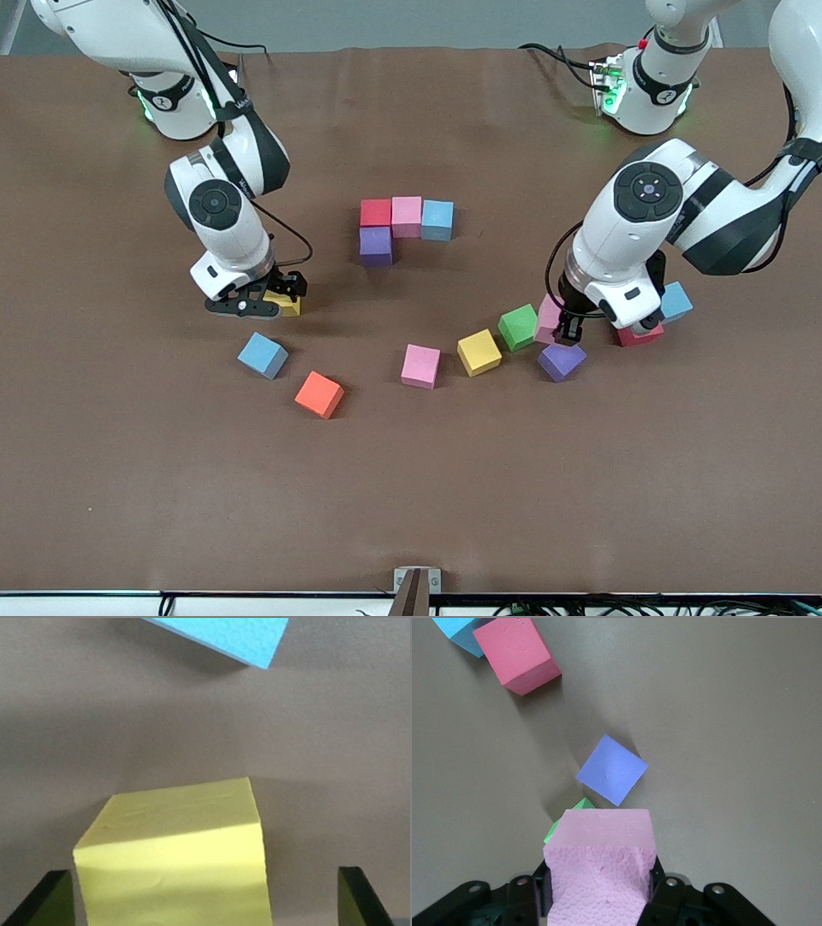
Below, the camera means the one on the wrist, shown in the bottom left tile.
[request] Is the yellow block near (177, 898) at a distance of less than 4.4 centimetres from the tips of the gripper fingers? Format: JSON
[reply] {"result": true}
